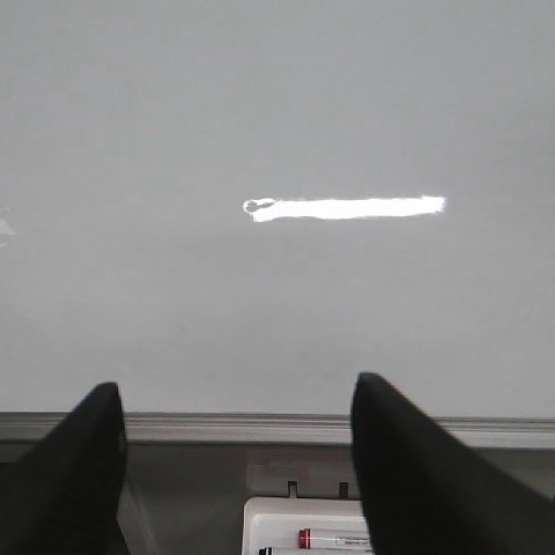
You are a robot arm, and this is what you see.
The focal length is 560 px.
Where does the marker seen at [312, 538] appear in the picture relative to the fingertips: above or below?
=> Below
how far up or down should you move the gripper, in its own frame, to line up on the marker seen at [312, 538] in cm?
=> Down 28.1 centimetres
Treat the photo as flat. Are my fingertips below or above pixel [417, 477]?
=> Above
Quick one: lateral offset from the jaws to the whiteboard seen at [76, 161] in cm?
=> Left 9.8 centimetres
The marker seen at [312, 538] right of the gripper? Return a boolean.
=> True
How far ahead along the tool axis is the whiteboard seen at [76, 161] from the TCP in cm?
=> About 25.6 centimetres
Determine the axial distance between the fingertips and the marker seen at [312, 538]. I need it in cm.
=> About 23.9 centimetres
